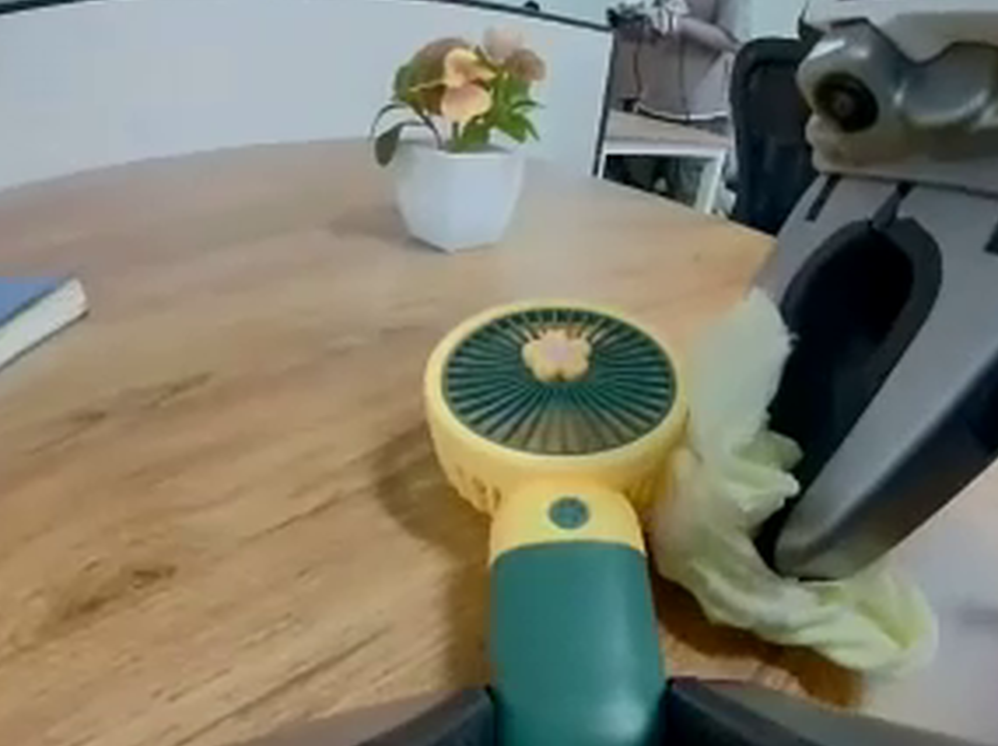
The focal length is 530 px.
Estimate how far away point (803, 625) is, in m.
0.125
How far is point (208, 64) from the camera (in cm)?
54.5
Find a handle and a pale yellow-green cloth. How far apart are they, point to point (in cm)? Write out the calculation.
Handle: pixel (579, 663), depth ≈ 9.9 cm
Pale yellow-green cloth: pixel (726, 485), depth ≈ 12.2 cm
Gap across the image ≈ 4.8 cm
Depth gap = 12.2 - 9.9 = 2.3 cm
Distance = sqrt(gap across the image^2 + depth gap^2) = sqrt(4.8^2 + 2.3^2) = 5.3 cm
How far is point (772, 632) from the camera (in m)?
0.129
